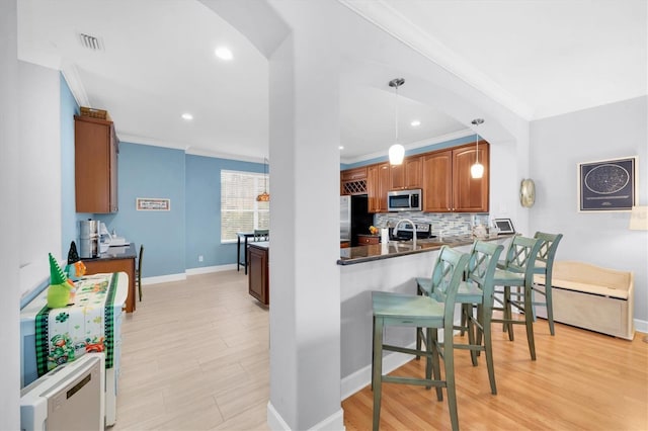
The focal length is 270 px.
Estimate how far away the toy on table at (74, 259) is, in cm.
208.0
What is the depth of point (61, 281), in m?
1.530
